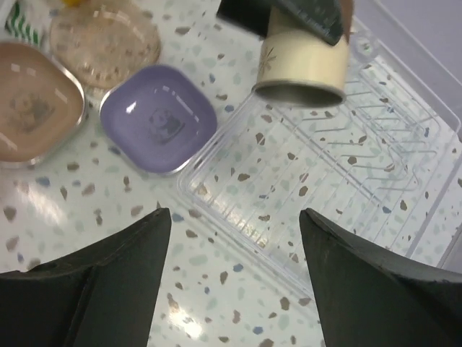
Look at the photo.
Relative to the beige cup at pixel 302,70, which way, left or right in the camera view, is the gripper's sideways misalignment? Left
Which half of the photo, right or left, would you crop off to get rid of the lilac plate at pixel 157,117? Left
